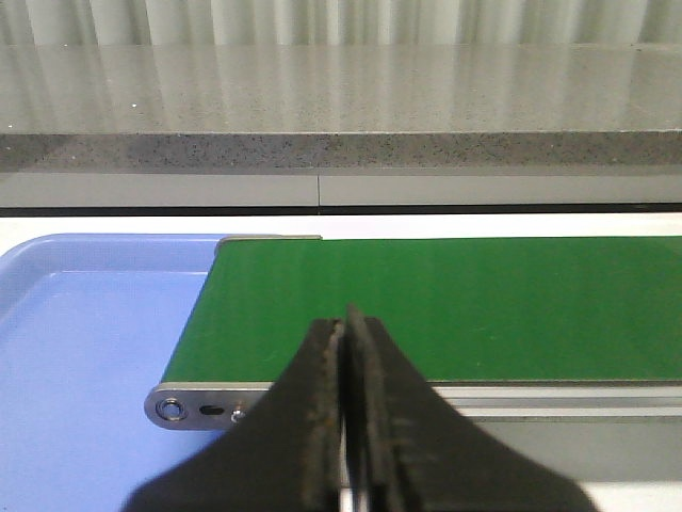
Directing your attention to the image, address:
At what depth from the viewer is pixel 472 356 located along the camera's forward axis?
27.5 centimetres

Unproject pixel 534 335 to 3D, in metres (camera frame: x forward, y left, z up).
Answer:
(0.289, -0.105, -0.055)

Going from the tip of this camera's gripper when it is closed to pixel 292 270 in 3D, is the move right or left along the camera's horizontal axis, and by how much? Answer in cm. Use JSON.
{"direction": "left", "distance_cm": 3.2}

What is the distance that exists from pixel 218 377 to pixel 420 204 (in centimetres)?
36.7

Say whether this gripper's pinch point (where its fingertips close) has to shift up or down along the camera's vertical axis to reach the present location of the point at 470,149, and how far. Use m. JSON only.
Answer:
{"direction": "up", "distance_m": 0.120}

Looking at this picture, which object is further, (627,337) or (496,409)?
(627,337)

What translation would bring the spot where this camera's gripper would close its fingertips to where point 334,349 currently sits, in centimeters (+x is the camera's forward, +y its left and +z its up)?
(-2.2, 0.1, 1.2)

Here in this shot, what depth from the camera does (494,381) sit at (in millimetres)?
261

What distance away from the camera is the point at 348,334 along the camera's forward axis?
102mm

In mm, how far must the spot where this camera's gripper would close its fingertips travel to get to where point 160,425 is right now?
183

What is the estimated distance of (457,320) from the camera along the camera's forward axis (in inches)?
11.86

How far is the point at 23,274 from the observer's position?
1.463 ft

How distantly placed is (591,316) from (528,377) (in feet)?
0.227

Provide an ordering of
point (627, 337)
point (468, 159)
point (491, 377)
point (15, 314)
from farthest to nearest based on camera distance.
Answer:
point (468, 159)
point (15, 314)
point (627, 337)
point (491, 377)

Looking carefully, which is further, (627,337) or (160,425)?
(627,337)

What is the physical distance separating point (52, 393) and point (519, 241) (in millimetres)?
333

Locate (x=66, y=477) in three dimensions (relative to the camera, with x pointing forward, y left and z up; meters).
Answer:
(0.293, 0.152, -0.134)

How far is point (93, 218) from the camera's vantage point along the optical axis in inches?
22.70

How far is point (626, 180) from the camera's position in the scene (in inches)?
22.22

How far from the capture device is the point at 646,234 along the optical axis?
0.536 m

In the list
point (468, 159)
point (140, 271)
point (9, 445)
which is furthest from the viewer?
point (468, 159)

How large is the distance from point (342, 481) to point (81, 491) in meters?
0.151

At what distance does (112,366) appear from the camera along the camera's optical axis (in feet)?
1.202

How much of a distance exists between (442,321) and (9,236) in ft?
1.520

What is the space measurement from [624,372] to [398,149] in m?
0.327

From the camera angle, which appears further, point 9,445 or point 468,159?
point 468,159

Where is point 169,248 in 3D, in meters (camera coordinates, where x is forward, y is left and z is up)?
(0.464, 0.151, -0.012)
